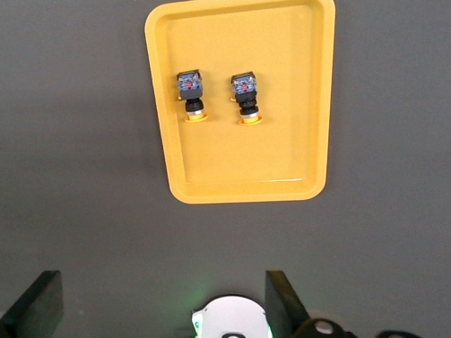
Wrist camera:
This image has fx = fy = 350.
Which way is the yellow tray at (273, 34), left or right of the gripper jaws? right
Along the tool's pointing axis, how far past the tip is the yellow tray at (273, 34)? approximately 36.9 centimeters
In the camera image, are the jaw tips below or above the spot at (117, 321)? above
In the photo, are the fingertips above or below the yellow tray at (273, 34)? below
